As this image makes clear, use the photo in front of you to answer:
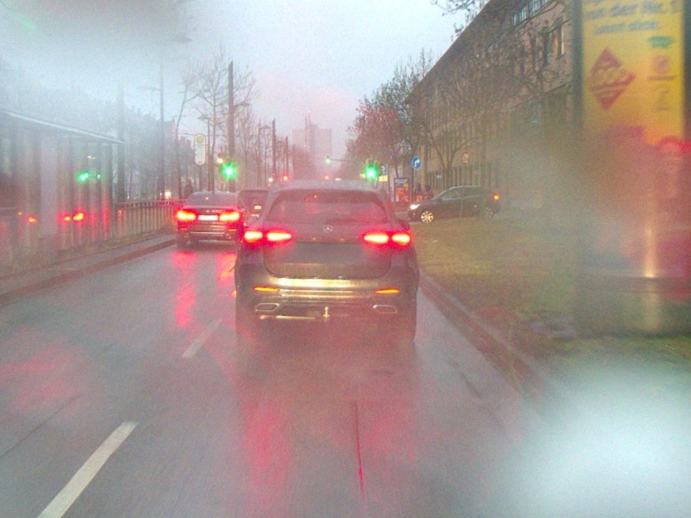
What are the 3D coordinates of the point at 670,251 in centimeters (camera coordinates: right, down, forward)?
(316, -7, 1067)

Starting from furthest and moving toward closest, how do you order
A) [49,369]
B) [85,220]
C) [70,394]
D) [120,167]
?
1. [120,167]
2. [85,220]
3. [49,369]
4. [70,394]

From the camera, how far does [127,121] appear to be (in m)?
30.3

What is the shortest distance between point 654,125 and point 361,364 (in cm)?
363

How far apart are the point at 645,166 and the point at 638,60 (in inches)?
38.9

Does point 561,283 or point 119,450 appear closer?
point 119,450

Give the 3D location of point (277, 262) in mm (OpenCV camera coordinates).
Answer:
(-647, 29, 10300)

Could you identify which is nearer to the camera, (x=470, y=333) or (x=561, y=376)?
(x=561, y=376)

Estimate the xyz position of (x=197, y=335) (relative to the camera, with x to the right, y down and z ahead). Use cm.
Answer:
(-136, 68, 1018)

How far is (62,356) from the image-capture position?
10066 millimetres

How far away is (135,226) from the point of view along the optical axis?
28.8 metres

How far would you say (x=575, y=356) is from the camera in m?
9.23

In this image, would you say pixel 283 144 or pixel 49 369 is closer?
pixel 49 369

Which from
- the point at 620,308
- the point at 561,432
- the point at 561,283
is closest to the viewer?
the point at 561,432

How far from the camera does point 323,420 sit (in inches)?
401

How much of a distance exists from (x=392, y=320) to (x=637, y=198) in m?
2.71

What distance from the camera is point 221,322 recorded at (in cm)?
1012

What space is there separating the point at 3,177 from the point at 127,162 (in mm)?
11781

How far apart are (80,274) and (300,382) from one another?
32.1 ft

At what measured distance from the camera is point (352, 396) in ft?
33.8

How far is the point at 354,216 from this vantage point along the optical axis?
33.8 feet

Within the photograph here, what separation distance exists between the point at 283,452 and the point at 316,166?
255cm

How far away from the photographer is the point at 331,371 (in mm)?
10141
